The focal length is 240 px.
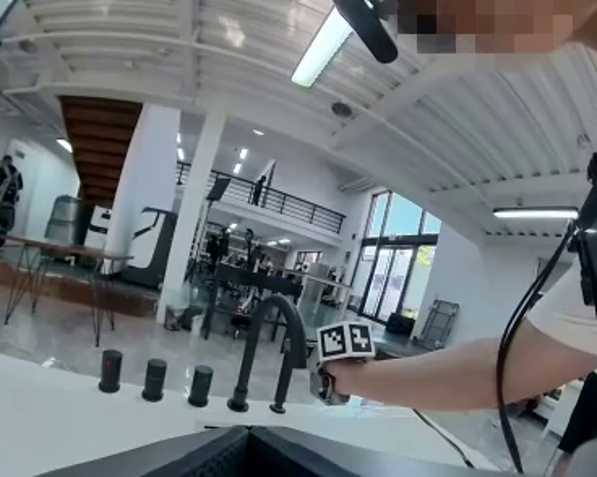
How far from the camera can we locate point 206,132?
9.460 feet

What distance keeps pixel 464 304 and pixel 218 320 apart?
489.1 centimetres

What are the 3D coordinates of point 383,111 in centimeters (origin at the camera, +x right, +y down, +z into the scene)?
(88.4, -131.6, 252.5)

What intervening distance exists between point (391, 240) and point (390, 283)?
1.079 meters

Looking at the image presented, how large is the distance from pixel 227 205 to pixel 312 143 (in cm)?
356.0

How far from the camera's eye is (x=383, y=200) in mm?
6753

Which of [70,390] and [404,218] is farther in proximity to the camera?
[404,218]

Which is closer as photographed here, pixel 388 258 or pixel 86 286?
pixel 86 286

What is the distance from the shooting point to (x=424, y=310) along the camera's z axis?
5.364 m

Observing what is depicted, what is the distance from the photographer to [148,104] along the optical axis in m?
2.806

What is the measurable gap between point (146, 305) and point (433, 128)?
388.6 centimetres

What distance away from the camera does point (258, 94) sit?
2.938m

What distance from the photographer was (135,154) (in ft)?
8.941

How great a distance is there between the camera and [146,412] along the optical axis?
337 mm

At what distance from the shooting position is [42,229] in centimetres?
361.1

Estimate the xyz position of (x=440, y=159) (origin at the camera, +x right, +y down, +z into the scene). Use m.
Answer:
(1.708, -0.998, 2.940)

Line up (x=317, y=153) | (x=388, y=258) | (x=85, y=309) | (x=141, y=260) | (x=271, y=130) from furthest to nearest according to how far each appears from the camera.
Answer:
1. (x=388, y=258)
2. (x=317, y=153)
3. (x=271, y=130)
4. (x=141, y=260)
5. (x=85, y=309)

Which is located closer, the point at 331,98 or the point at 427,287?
the point at 331,98

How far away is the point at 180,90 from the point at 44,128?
3.157 metres

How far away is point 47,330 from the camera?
1285 millimetres

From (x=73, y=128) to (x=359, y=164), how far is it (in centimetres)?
433.7

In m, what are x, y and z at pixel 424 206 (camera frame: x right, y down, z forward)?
(2.082, -0.583, 4.117)

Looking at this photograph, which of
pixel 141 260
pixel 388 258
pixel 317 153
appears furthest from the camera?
pixel 388 258
